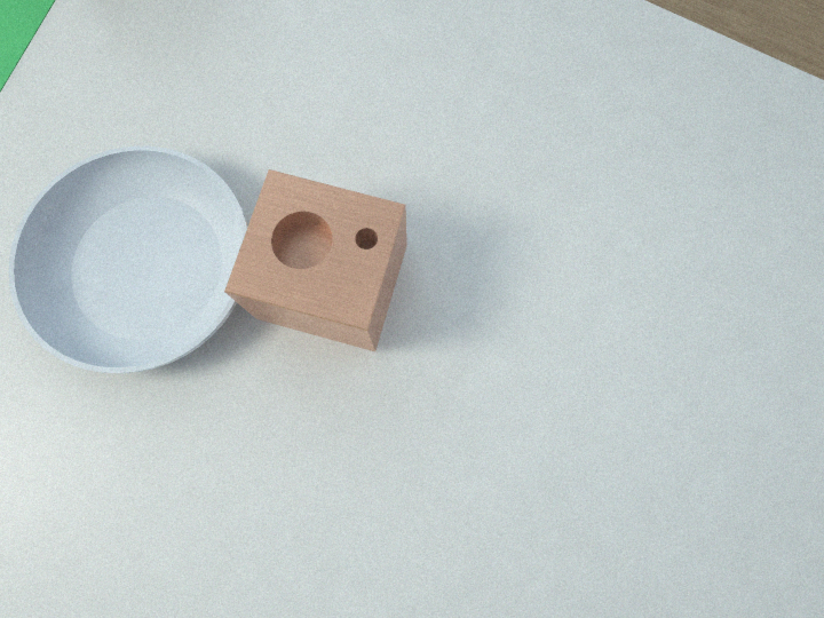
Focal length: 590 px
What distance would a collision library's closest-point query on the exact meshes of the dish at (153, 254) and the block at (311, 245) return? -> 0.2 in
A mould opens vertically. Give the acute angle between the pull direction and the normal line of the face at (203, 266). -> 0°
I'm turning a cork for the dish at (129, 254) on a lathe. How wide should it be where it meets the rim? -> 4.2 in
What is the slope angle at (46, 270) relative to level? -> 38°
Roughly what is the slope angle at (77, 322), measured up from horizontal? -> 30°
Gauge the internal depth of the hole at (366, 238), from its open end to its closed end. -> 0.6 in
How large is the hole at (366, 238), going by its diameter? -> 0.4 in
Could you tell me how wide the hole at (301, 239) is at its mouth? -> 1.0 in
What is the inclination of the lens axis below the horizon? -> 77°
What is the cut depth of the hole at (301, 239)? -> 0.5 in
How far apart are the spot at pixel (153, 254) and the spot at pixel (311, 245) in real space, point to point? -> 3.6 in
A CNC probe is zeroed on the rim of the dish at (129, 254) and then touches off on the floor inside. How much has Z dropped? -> 0.7 in
